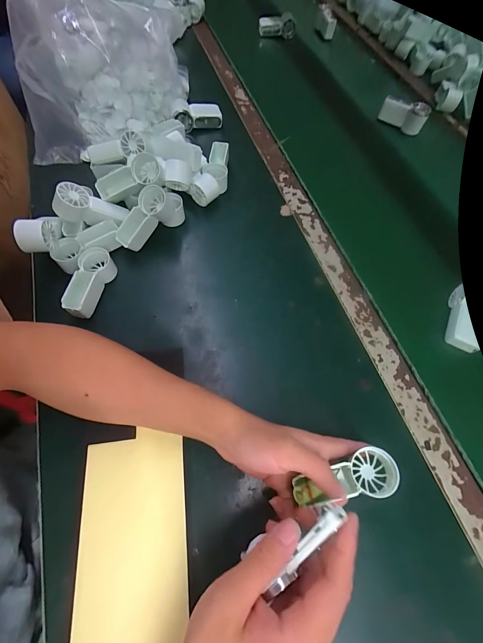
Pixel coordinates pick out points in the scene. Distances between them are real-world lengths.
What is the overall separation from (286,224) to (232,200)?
10.6 cm

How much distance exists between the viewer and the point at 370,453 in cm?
28.4

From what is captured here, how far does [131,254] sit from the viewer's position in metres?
0.417

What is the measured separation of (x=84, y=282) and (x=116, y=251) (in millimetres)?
72

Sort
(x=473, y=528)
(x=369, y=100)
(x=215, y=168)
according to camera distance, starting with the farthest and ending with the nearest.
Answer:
(x=369, y=100), (x=215, y=168), (x=473, y=528)

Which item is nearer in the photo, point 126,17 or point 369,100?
point 126,17

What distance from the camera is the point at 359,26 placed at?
795 mm

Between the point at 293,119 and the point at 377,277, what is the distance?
75.1 cm

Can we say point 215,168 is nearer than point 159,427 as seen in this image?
No

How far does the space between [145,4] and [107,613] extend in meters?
0.828

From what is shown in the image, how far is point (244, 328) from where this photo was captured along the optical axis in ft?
1.215

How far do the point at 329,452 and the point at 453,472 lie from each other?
0.168 meters

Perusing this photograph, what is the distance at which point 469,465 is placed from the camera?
33.0 cm

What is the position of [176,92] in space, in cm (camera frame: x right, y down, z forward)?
(-12.1, -42.7, 52.1)

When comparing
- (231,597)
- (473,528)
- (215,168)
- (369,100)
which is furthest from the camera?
(369,100)

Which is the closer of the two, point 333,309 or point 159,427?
point 159,427

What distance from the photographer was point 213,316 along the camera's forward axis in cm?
37.8

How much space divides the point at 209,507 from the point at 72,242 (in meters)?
0.376

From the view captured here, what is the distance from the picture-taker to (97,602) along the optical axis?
0.267m

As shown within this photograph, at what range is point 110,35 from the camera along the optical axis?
1.910ft

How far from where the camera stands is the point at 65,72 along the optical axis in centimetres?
53.2

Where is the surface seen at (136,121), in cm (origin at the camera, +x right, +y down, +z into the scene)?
(-18.2, -34.9, 48.8)

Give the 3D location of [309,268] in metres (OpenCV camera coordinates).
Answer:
(0.101, -0.079, 0.417)
